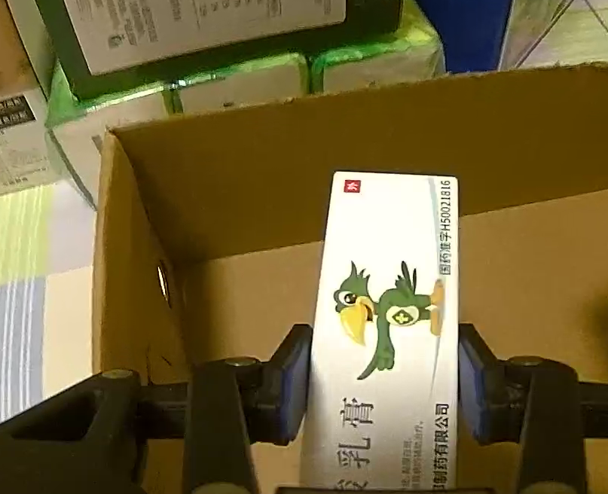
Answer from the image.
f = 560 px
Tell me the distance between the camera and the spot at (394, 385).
0.137 m
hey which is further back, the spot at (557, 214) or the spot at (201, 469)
The spot at (557, 214)
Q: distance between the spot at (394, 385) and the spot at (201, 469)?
0.075 m
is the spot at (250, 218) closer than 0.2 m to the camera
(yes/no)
No
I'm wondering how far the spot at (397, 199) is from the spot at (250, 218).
0.175 m
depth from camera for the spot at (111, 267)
0.222 m
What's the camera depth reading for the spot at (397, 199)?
0.162 m
